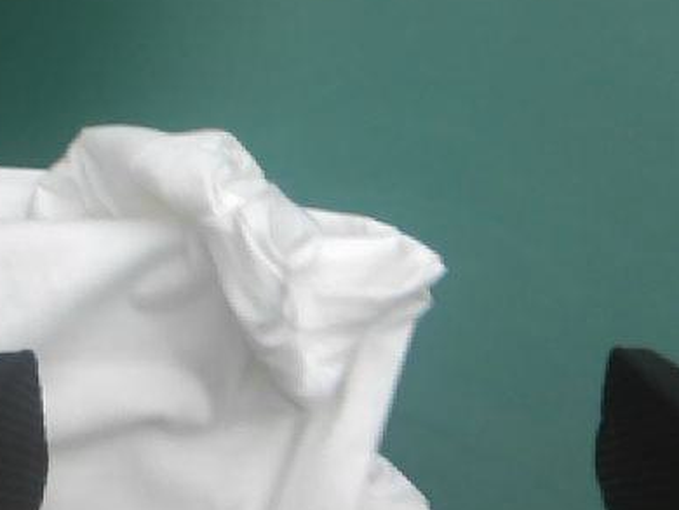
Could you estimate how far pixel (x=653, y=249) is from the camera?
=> 0.303 m
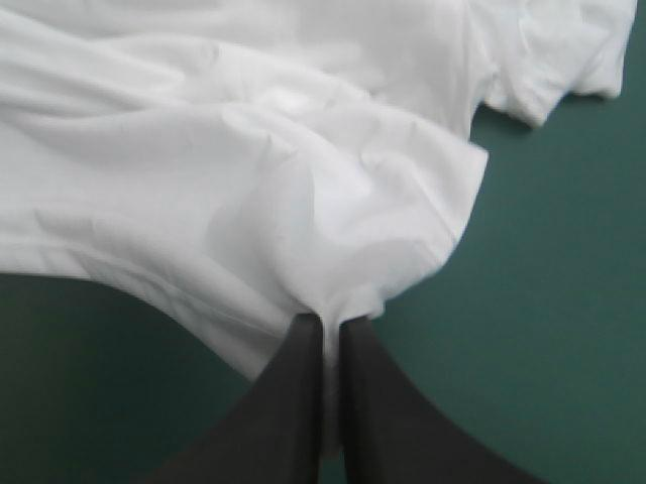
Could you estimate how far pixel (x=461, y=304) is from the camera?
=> 0.281 m
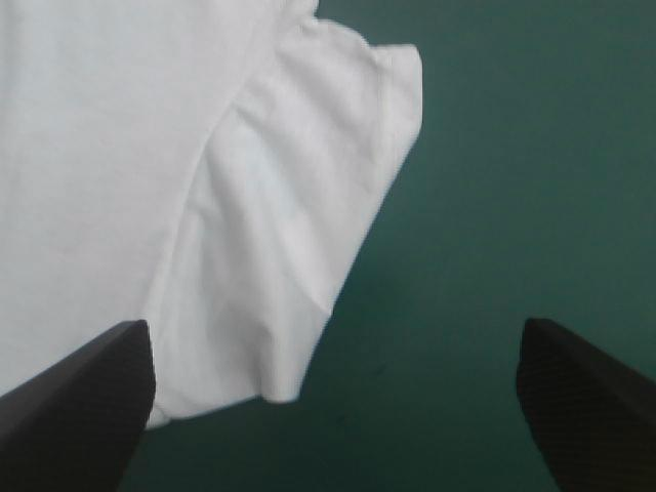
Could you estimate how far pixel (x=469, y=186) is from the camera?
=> 0.277 m
